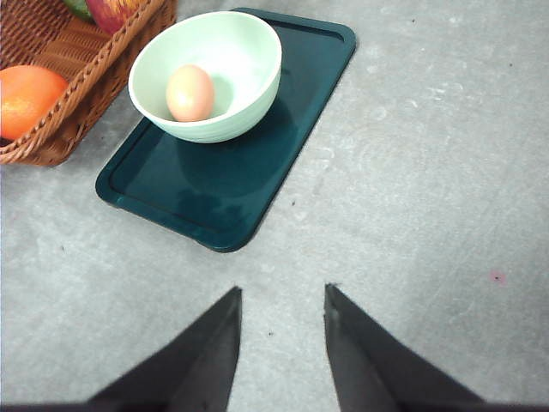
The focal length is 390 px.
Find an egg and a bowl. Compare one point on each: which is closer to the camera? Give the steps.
Egg: at (190, 93), depth ≈ 34.0 cm
Bowl: at (232, 60), depth ≈ 37.6 cm
Comparison: 34.0 < 37.6
Closer to the camera: egg
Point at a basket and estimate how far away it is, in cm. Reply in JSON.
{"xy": [51, 51], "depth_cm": 46.7}
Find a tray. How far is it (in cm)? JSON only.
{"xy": [258, 164], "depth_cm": 34.3}
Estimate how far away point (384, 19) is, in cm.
41.0
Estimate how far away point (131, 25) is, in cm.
37.2
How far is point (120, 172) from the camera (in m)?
0.36
